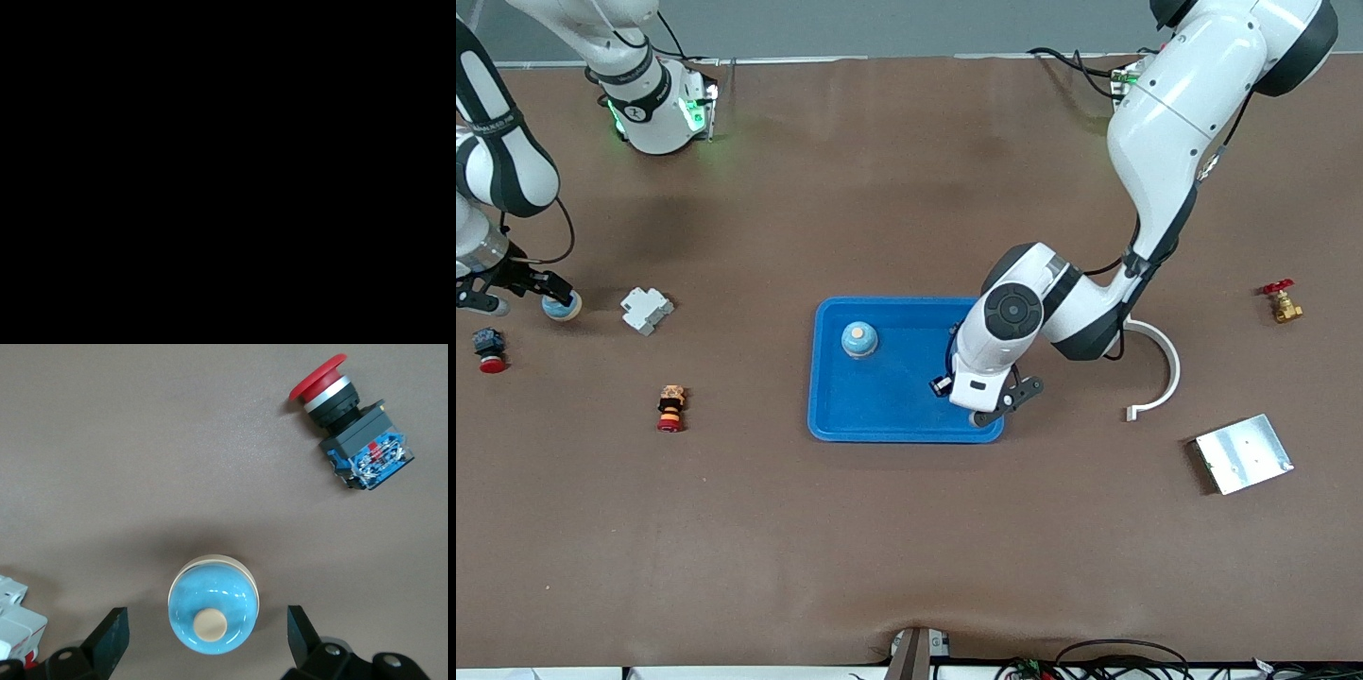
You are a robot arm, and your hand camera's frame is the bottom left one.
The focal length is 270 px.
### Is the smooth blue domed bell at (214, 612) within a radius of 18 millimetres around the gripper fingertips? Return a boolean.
True

